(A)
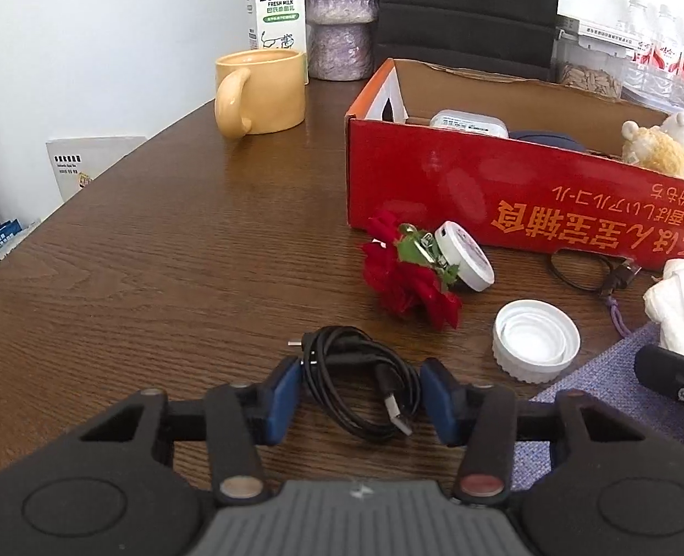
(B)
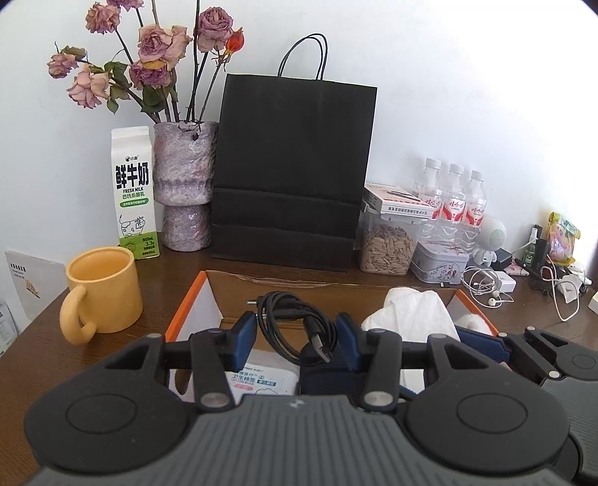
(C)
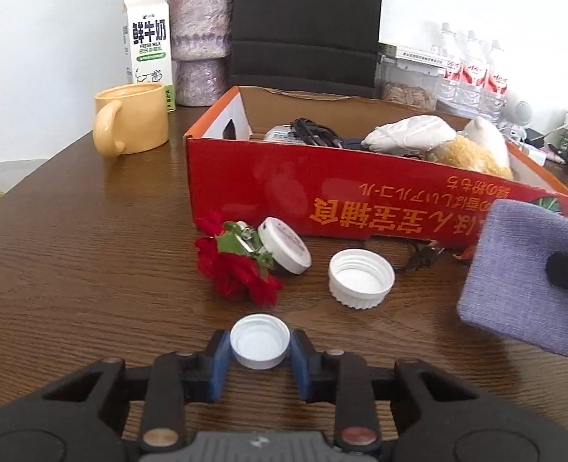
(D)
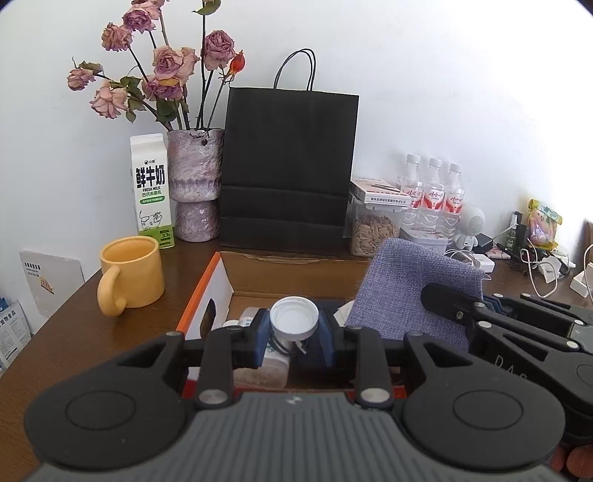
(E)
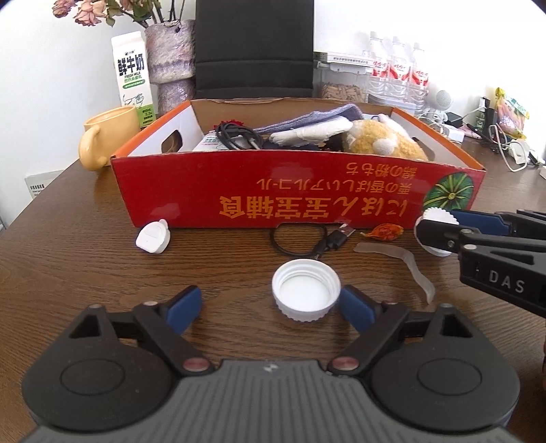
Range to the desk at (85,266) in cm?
17.9 cm from the camera.
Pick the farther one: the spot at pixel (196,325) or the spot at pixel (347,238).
The spot at pixel (347,238) is further away.
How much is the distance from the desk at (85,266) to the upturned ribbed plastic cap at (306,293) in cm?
It comes to 18.8 cm.
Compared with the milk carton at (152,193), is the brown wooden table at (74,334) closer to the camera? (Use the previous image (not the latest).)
Yes
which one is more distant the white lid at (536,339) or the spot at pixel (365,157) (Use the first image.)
The spot at pixel (365,157) lies farther out.
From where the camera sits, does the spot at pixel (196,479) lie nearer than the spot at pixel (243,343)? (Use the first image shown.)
Yes
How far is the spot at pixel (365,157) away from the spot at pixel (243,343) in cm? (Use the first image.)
It's about 11.7 cm.
